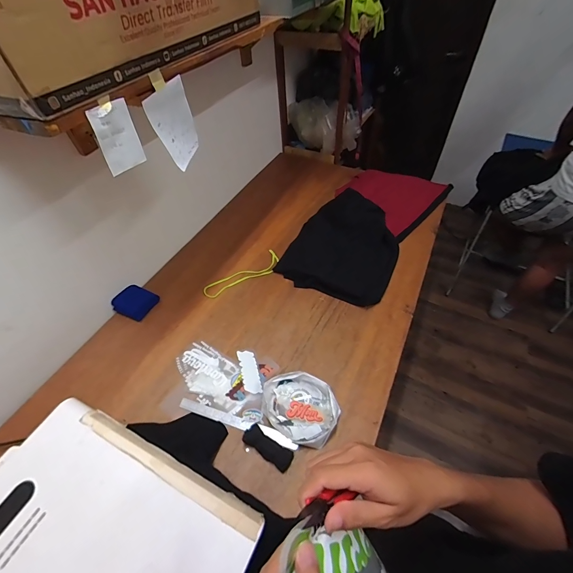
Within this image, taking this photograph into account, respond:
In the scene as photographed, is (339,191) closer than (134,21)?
No

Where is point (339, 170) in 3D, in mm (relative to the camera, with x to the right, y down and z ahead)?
(275, -594, 1553)

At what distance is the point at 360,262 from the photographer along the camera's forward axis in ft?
3.680

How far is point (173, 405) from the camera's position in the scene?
2.716 feet

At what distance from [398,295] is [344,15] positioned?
1114 millimetres

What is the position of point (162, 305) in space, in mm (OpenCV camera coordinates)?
(-427, 66, 1043)

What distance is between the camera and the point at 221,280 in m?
1.106

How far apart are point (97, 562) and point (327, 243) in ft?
3.329

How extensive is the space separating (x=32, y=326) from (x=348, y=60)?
5.000 feet

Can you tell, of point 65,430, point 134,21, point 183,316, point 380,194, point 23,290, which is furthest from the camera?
point 380,194

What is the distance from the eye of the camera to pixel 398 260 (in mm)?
1147

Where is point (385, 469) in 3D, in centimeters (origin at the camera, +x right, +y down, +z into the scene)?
(8.9, 16.5, 27.1)

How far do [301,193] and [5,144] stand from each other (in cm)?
106.6

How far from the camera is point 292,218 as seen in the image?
135.8 centimetres

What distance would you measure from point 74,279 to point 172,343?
34.3cm

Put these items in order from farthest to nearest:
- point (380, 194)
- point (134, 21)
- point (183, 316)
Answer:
point (380, 194) → point (183, 316) → point (134, 21)

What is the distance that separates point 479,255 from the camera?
6.676 feet

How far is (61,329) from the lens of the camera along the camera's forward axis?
90.6cm

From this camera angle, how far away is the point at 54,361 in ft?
2.970

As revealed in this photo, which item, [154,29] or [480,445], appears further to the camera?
[480,445]

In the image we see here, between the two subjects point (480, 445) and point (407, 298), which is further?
point (480, 445)

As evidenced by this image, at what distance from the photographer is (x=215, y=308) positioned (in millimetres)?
1035

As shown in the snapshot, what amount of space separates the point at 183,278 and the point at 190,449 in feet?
1.937
